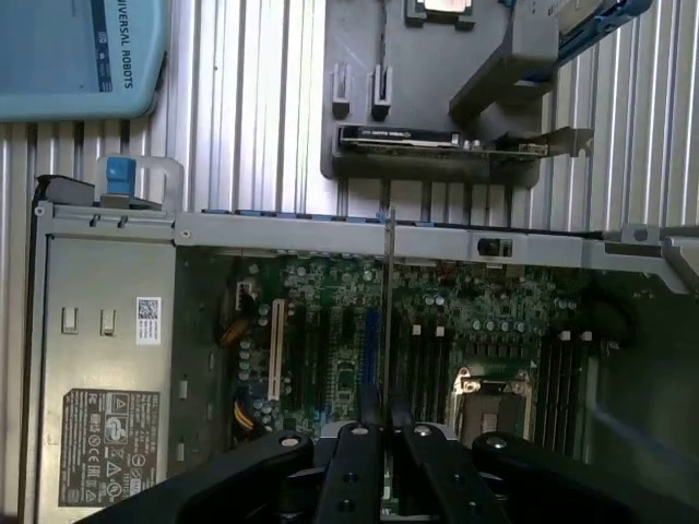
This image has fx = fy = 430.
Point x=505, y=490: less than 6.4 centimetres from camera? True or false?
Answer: false
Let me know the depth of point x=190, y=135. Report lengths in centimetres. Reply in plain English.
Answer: The distance from the camera to point x=190, y=135 is 38.7 centimetres.
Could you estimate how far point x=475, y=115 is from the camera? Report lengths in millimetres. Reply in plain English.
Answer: The camera sees point x=475, y=115 at a depth of 389 millimetres.
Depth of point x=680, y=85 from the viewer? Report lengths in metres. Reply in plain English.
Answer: Measured from the camera, point x=680, y=85 is 0.424 metres away.
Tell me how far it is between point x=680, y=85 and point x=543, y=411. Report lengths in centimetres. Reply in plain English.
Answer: Taking depth into account, point x=680, y=85 and point x=543, y=411 are 35.0 centimetres apart.
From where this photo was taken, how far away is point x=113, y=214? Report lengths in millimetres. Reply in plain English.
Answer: Point x=113, y=214 appears at a camera distance of 225 millimetres.
